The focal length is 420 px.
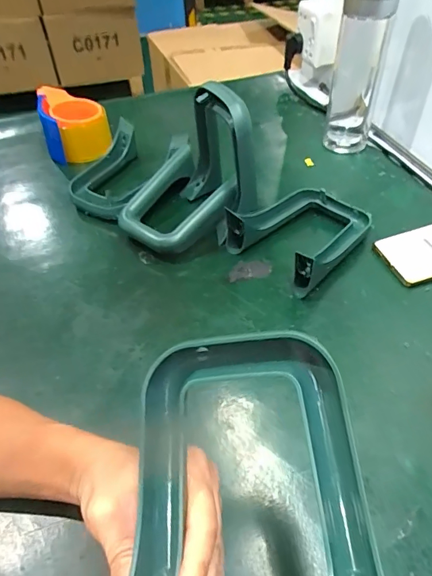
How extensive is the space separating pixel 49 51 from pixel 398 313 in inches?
99.95

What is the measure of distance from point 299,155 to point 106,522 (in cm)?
58.0

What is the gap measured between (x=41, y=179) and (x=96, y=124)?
0.403ft

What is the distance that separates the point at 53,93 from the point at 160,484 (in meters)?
0.689

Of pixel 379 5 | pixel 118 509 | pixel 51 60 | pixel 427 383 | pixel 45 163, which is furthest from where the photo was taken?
pixel 51 60

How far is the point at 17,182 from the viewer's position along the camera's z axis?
632 mm

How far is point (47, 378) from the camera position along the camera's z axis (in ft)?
1.312

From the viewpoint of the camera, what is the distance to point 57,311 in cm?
46.3

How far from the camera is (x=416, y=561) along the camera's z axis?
0.939ft

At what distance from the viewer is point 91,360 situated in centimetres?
41.0

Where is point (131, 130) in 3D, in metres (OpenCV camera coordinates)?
(-0.133, -0.249, 0.666)

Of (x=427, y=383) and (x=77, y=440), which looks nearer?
(x=77, y=440)

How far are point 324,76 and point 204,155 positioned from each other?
0.421 meters

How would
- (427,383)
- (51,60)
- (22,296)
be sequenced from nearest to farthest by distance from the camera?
1. (427,383)
2. (22,296)
3. (51,60)

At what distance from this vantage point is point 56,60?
93.23 inches

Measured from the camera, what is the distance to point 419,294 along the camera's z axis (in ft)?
1.499

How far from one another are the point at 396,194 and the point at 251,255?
0.234 meters

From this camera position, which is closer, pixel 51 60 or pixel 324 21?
pixel 324 21

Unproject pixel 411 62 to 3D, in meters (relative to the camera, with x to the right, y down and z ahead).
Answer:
(0.278, -0.320, 0.600)

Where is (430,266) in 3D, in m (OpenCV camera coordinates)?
(0.243, -0.025, 0.473)

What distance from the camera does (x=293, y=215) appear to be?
0.541 m

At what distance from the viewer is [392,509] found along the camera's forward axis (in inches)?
12.20

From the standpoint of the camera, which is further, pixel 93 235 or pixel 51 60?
pixel 51 60
